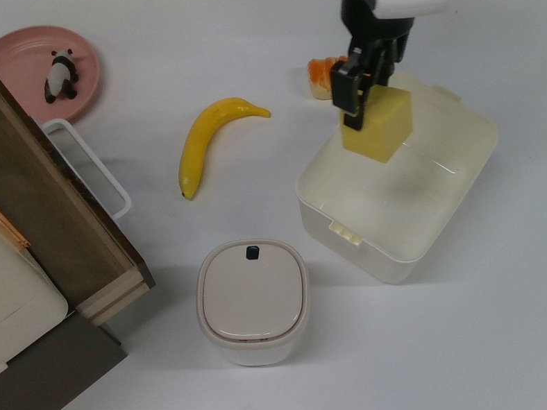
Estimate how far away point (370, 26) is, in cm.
58.7
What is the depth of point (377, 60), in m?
0.628
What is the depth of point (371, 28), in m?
0.588
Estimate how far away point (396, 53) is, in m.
0.668
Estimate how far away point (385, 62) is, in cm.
67.8
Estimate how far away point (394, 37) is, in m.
0.598
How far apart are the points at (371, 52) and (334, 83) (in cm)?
4.8
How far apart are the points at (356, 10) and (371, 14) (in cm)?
1.6
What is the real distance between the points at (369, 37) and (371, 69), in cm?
4.5
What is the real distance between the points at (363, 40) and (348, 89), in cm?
4.9
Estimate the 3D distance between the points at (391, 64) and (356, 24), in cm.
9.4
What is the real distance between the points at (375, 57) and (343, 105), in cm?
5.8
